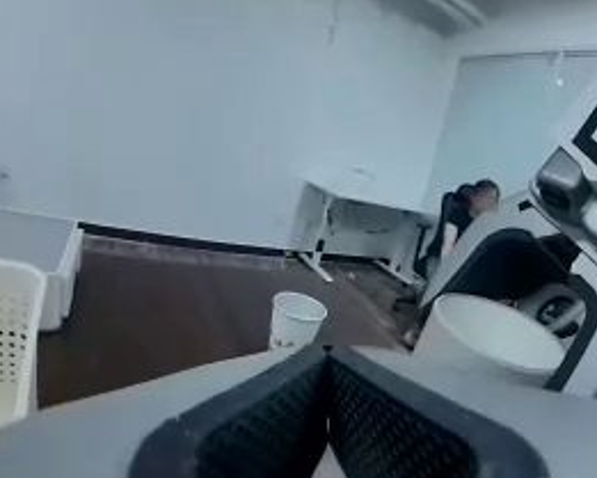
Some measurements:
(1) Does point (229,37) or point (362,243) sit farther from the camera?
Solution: point (362,243)
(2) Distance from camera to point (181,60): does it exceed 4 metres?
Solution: no
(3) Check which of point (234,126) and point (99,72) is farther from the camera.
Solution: point (234,126)
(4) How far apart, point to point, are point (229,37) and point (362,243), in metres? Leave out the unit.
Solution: 2.23
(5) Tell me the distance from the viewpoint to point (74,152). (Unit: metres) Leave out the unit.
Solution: 2.20
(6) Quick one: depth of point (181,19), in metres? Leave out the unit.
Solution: 2.13
